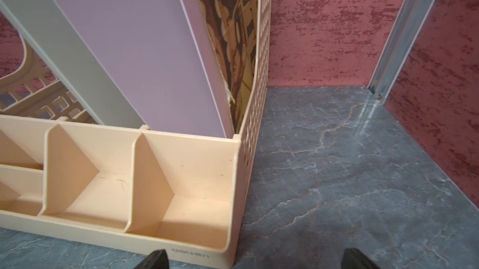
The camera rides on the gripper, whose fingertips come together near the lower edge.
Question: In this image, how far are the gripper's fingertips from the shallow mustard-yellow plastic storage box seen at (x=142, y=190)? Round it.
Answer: Looks like 12 cm.

